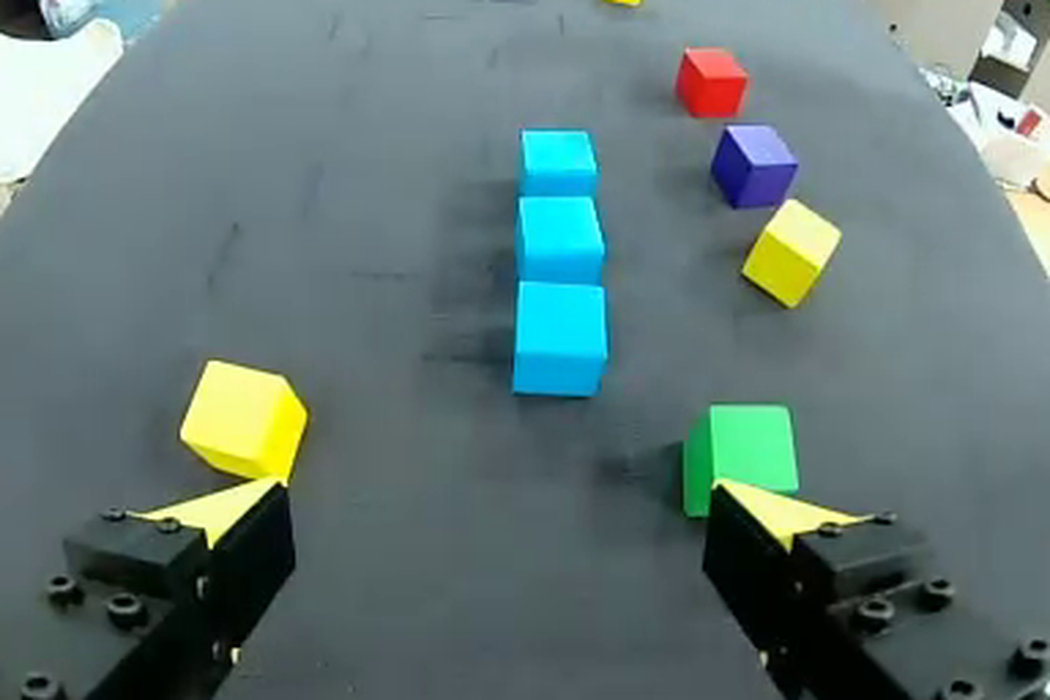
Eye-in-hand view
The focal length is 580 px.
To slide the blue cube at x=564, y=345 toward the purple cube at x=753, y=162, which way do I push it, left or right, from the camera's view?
right
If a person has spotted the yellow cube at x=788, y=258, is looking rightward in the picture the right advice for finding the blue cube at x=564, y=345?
no
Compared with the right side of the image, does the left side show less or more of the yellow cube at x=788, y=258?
less
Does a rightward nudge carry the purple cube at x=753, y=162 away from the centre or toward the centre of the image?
away from the centre
